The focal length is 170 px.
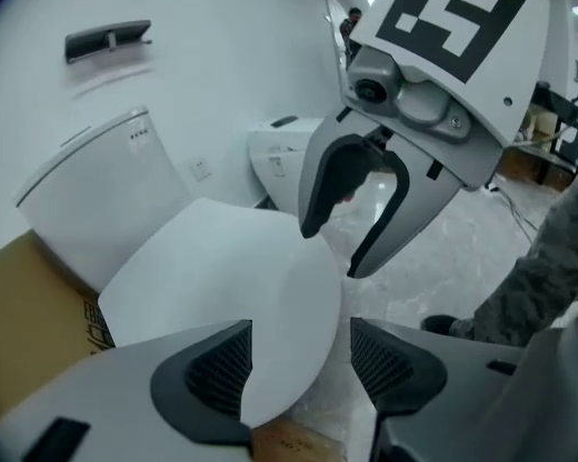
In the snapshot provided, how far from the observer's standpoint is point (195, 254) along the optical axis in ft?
0.96

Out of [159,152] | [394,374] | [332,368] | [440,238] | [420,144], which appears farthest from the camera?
[440,238]

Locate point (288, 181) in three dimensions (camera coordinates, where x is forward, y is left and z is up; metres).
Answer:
(0.844, 0.005, 0.254)

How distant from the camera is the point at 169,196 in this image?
1.313ft

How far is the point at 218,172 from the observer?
802mm

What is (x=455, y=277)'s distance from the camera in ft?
1.59

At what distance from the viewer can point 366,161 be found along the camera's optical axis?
13.4 cm

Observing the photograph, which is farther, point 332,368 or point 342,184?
point 332,368

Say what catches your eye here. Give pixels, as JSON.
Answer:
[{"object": "tank", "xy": [97, 200]}]

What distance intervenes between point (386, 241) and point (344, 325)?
0.55 metres

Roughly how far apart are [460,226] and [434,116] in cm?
101.8

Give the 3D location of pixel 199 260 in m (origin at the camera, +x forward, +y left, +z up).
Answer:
(0.279, 0.158, -0.051)

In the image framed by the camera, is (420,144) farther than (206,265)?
No

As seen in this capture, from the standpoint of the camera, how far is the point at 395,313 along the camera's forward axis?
48.8cm

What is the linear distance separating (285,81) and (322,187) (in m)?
1.40

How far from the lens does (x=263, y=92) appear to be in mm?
901

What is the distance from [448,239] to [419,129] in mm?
884

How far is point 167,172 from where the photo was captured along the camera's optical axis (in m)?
0.38
